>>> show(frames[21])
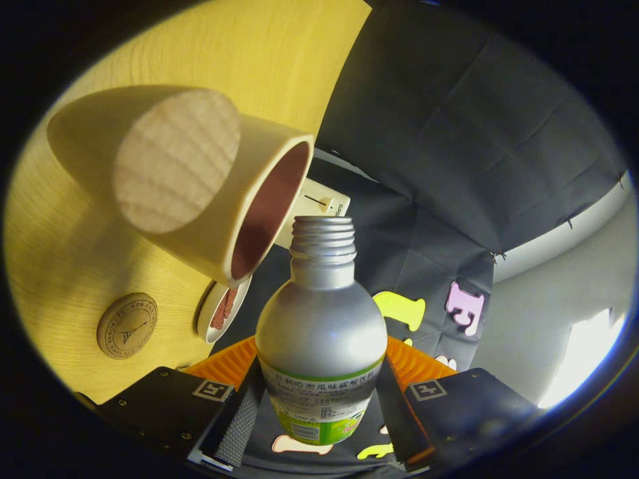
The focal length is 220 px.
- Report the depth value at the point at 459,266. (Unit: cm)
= 99.2
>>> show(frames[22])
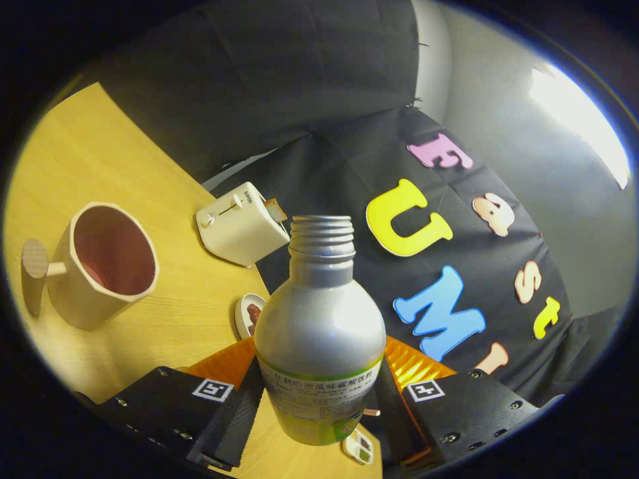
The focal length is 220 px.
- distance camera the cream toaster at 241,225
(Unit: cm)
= 42.4
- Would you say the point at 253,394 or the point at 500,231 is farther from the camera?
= point at 500,231
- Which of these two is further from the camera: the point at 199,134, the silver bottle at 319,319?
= point at 199,134
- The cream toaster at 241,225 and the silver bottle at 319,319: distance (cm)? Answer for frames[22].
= 38.5
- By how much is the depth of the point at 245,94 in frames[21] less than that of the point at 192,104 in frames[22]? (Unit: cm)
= 44.9
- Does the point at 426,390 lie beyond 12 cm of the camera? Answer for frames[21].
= no
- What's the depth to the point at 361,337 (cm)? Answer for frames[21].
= 8.2
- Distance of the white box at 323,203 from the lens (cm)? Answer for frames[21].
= 43.7
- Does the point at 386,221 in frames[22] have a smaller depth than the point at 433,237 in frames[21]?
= yes
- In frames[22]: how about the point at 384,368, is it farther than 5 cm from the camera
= yes
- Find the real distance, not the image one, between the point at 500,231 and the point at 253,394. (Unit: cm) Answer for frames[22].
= 105.6
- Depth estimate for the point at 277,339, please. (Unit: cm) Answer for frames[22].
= 8.2
